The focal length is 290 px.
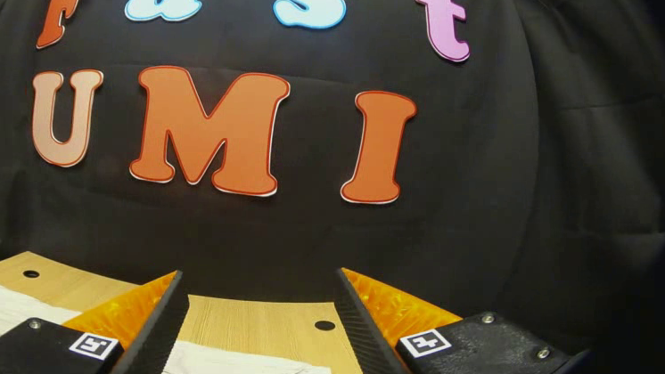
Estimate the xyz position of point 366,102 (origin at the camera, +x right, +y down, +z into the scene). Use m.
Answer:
(0.082, -0.203, 0.613)

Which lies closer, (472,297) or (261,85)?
(261,85)

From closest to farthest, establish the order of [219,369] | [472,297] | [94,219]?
[219,369] < [94,219] < [472,297]

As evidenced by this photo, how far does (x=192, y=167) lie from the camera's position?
0.56 metres

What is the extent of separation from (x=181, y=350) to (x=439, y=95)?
2.781ft

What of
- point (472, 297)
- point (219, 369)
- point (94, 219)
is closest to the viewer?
point (219, 369)

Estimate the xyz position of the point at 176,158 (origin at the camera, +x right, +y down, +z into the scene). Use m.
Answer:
(-0.328, -0.070, 0.560)

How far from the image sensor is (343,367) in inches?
19.03

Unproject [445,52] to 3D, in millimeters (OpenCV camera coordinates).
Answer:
(310, -364, 636)

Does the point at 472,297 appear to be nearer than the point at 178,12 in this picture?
No

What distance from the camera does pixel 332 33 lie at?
0.56m

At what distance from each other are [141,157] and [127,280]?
1.308 feet

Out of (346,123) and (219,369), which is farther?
(346,123)

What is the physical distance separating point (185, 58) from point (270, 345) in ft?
2.42

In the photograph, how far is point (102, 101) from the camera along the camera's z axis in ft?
1.64

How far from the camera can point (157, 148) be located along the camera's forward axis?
53.9 cm

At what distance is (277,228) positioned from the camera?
0.64m

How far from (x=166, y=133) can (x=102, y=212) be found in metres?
0.30

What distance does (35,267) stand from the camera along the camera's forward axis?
516mm

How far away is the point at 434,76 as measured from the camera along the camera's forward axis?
638 millimetres

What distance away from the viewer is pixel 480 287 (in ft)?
2.51

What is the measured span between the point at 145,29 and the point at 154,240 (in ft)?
1.92

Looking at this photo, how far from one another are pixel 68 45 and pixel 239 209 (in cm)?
69.6
